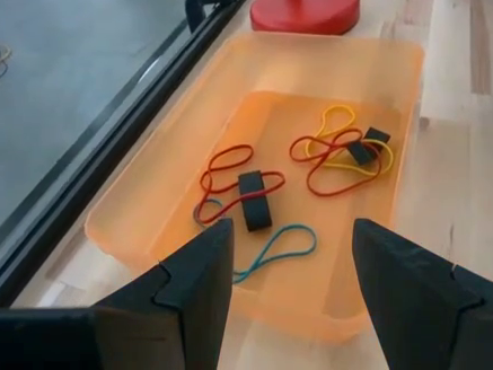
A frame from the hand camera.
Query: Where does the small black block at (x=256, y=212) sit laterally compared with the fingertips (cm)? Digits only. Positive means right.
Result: -1.5
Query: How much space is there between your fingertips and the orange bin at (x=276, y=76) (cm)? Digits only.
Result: 31.0
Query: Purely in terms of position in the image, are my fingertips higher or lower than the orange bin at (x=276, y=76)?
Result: lower
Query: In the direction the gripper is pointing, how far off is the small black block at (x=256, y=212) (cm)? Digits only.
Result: 15.5
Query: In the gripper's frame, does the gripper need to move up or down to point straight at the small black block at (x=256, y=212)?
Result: down
